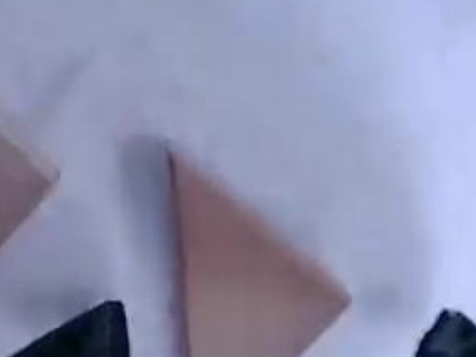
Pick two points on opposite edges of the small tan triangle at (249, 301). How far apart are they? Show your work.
True size ≈ 2.5 cm
Edge pixels: (180, 306), (346, 295)
Size in the image = sqrt((346 - 180)^2 + (306 - 295)^2) = 166 px
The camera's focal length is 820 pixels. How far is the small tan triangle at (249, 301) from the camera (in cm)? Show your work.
Distance = focal length * true size / size in the image = 820 * 2.5 / 166 = 12.3 cm
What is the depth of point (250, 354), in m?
0.127
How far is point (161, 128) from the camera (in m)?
0.116
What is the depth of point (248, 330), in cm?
12.5
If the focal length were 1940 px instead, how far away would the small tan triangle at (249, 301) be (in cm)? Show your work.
Distance = focal length * true size / size in the image = 1940 * 2.5 / 166 = 29.2 cm
